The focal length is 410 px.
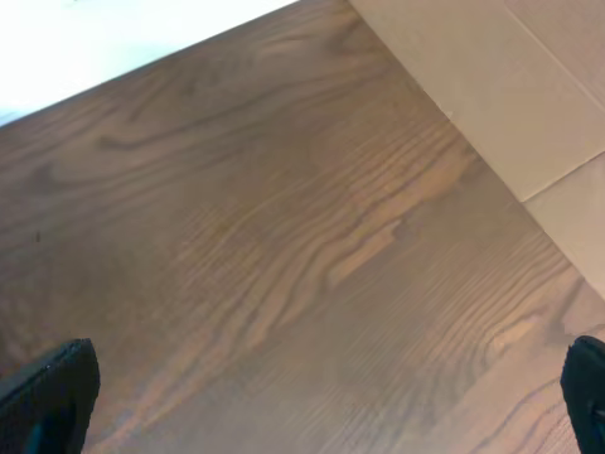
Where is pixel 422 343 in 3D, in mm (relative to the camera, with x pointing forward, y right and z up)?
(445, 135, -130)

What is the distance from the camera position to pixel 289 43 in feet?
1.814

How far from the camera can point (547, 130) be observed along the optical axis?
43.0 centimetres

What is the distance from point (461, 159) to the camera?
1.723ft

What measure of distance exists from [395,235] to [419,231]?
1.23 inches

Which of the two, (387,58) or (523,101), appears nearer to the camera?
(523,101)

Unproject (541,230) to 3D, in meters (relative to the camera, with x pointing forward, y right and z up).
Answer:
(0.506, 0.312, -0.004)

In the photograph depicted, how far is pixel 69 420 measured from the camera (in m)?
0.091

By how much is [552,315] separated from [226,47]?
0.533 meters

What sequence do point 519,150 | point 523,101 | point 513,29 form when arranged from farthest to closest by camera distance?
point 519,150 → point 523,101 → point 513,29

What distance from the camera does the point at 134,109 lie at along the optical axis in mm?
498

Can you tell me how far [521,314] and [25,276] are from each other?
0.539 metres

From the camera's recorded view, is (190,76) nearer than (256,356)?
No

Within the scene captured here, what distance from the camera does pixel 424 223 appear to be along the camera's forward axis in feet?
1.610

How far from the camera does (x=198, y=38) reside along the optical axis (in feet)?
1.745

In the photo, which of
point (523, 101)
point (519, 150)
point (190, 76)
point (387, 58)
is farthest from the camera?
point (387, 58)

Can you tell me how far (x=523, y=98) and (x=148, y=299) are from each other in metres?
0.459

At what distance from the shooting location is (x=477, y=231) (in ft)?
1.623

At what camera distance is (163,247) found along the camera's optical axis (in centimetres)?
45.1

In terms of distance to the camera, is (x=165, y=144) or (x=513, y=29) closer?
(x=513, y=29)

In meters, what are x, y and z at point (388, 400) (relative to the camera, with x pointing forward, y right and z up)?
(0.424, 0.092, -0.183)

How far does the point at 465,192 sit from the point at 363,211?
0.141 metres

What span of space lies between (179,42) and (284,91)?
14.1cm
